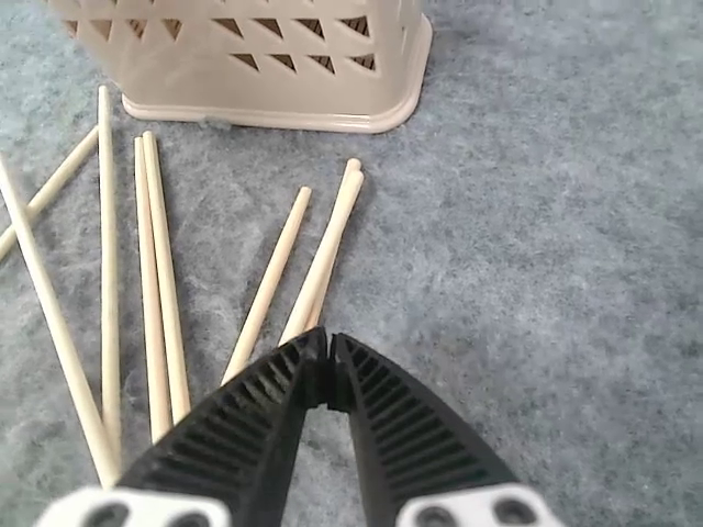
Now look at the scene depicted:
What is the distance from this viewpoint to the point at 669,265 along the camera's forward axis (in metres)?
0.16

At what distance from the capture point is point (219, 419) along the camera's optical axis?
0.315ft

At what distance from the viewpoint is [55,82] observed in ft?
0.83

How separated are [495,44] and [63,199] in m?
0.20

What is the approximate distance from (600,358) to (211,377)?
12.7 centimetres

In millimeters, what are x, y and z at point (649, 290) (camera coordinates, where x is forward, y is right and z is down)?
(158, 91, 8)

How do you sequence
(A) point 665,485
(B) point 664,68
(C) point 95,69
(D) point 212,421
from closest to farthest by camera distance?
(D) point 212,421 → (A) point 665,485 → (B) point 664,68 → (C) point 95,69

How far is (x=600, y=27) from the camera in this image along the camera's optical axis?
20.9 cm

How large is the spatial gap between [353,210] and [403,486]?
123 mm

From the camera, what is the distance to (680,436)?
0.459ft

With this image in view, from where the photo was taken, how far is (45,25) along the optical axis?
27.7 centimetres

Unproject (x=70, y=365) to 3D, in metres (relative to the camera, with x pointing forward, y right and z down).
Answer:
(0.177, -0.104, 0.036)

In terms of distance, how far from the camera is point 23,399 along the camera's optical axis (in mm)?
180

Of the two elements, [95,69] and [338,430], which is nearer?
[338,430]

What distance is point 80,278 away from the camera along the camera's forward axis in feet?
0.65

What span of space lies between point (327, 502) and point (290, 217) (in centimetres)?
10.0

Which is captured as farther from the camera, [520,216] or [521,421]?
[520,216]

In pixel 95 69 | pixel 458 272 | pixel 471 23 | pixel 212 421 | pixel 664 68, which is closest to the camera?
pixel 212 421

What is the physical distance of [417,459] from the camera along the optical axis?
87mm

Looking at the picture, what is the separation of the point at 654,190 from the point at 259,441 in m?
0.16

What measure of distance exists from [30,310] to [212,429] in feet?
0.48

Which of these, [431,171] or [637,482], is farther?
[431,171]

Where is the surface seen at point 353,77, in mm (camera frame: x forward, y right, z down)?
(185, -4, -70)
